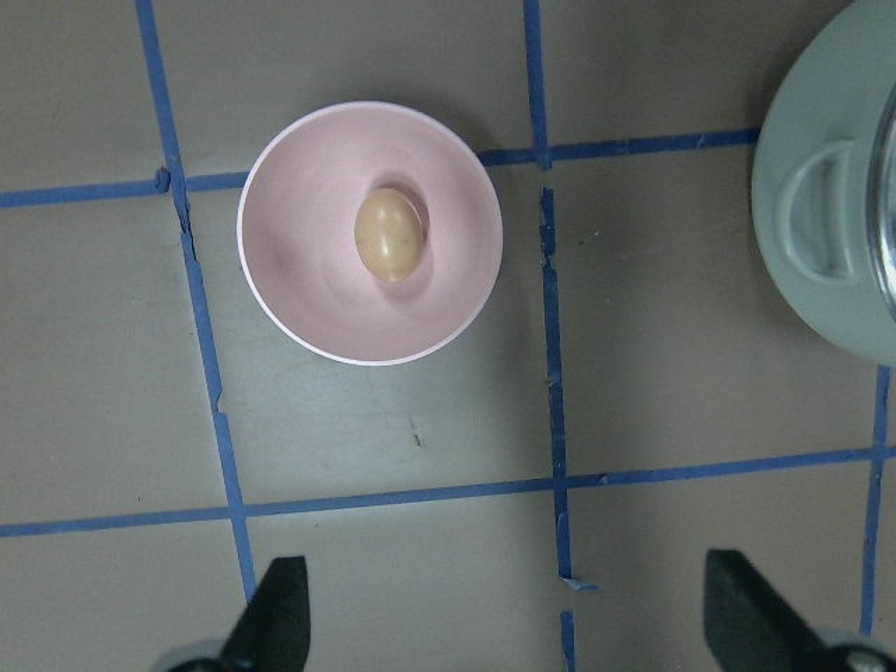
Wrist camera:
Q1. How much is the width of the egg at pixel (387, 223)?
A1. 4.2 centimetres

